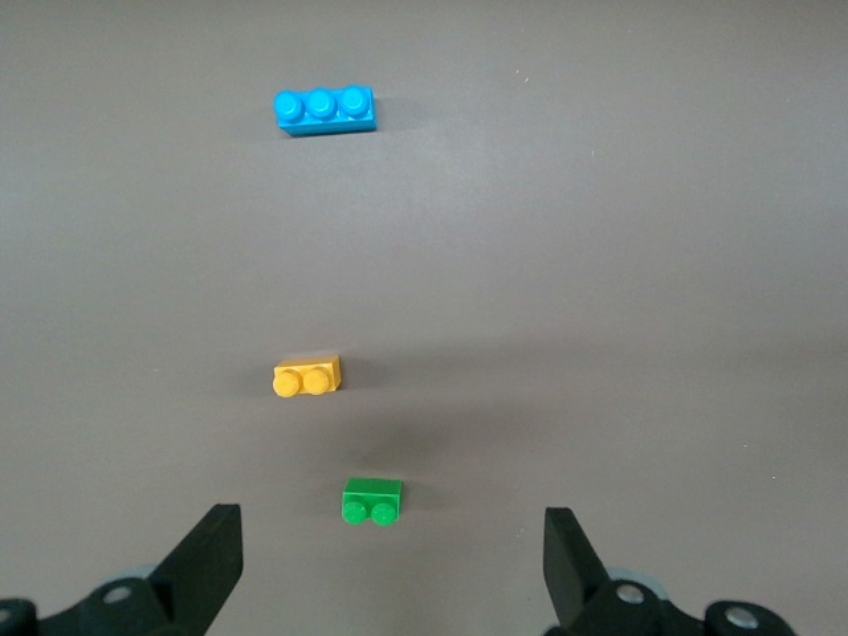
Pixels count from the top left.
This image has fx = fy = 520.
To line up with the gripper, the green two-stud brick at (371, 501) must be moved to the right in this image.
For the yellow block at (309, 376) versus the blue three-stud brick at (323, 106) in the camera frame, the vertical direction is down.
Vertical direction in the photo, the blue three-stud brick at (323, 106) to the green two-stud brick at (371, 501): down.
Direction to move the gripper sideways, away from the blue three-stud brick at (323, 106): right.
